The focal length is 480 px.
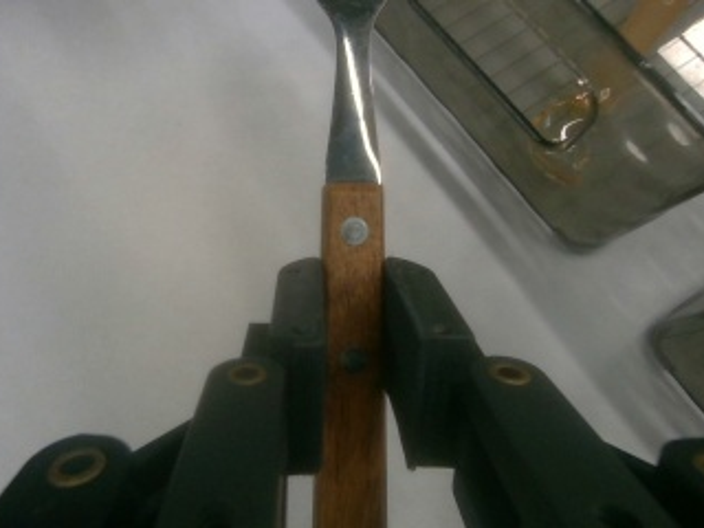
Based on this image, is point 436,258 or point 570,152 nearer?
point 570,152

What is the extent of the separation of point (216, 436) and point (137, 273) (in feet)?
0.459

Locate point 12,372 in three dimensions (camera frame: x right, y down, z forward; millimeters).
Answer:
(-123, 40, 162)

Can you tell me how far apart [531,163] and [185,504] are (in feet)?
0.538

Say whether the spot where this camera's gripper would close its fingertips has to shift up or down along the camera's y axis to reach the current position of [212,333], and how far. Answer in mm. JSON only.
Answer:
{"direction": "down", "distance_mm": 19}

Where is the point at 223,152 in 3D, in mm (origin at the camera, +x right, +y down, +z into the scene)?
(-53, -45, 191)

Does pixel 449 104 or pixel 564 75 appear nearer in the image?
pixel 564 75

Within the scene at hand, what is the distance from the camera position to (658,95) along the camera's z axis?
0.120 meters

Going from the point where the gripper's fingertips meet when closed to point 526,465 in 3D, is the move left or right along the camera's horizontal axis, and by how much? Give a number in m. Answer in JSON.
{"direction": "right", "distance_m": 0.020}

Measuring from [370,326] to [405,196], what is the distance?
11.4cm

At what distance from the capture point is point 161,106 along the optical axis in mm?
196

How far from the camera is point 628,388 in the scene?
176mm

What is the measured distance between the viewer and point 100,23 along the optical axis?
20.5cm

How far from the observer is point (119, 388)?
16.4 cm

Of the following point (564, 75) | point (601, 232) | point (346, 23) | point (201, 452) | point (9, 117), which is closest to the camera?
point (201, 452)

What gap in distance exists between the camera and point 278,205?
187 mm

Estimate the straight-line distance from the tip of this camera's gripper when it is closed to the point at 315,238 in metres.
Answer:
0.074

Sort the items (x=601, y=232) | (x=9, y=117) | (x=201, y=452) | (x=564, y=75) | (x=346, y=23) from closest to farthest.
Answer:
(x=201, y=452), (x=346, y=23), (x=564, y=75), (x=601, y=232), (x=9, y=117)

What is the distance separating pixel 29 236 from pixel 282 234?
3.92 inches

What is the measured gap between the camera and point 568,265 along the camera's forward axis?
187 millimetres

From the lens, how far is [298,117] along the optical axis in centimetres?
19.8

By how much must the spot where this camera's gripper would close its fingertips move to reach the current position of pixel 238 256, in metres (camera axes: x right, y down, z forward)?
(-0.042, -0.009, 0.067)

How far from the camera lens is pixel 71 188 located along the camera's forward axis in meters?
0.183

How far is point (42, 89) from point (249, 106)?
91 millimetres

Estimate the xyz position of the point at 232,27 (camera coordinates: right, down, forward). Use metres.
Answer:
(-0.054, -0.106, 0.208)

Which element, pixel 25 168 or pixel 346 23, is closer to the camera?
pixel 346 23

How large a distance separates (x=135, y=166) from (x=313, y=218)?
3.00 inches
